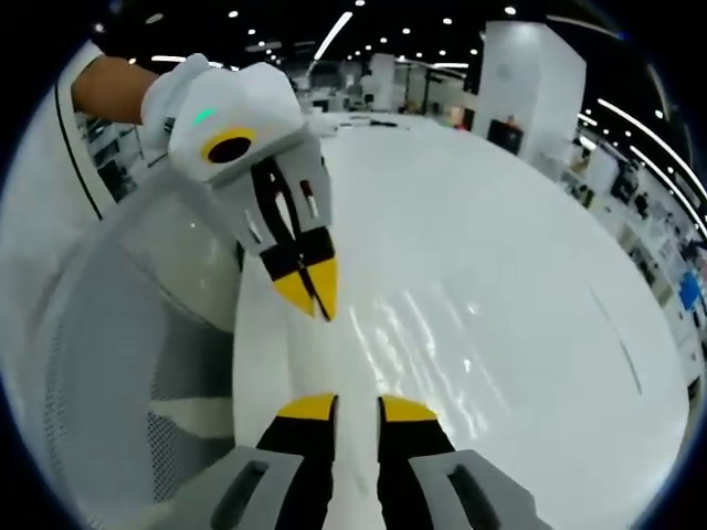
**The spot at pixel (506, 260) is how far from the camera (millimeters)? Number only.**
295

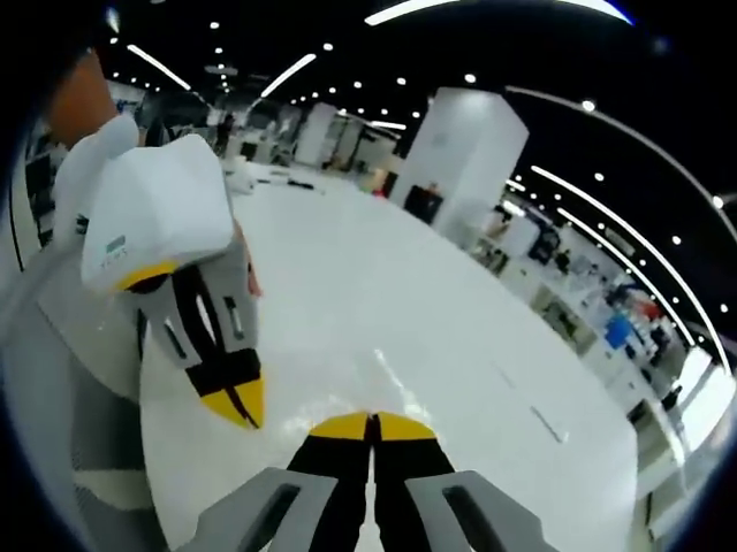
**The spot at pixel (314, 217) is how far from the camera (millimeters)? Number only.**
656

